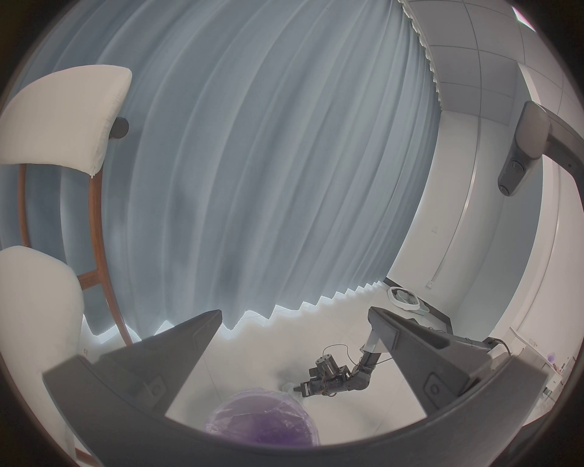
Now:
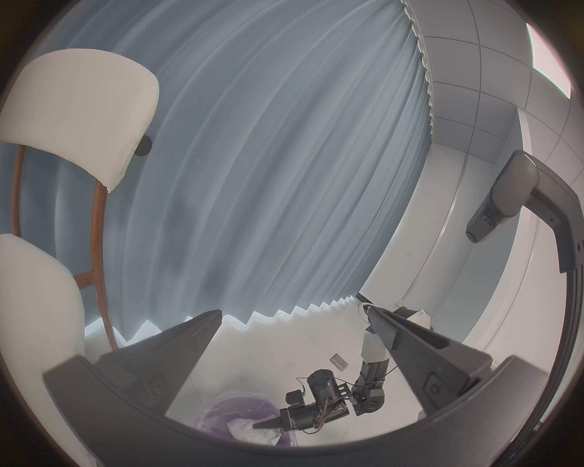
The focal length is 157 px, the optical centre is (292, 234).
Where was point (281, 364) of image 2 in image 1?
[308, 357]
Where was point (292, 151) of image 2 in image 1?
[291, 125]
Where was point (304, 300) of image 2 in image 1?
[329, 288]
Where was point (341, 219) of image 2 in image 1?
[357, 196]
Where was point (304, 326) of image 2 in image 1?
[331, 315]
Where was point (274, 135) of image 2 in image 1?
[269, 112]
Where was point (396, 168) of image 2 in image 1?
[408, 137]
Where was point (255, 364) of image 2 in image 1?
[280, 359]
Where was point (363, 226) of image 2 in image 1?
[382, 203]
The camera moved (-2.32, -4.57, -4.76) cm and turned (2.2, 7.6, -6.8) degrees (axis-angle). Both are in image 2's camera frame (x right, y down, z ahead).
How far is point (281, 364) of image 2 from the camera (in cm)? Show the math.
Same point in image 1: (308, 357)
Lens distortion: too large to triangulate
Depth by eye ≈ 66.9 cm
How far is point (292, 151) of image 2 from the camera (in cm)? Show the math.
Same point in image 1: (291, 125)
Lens distortion: too large to triangulate
Depth by eye ≈ 47.5 cm
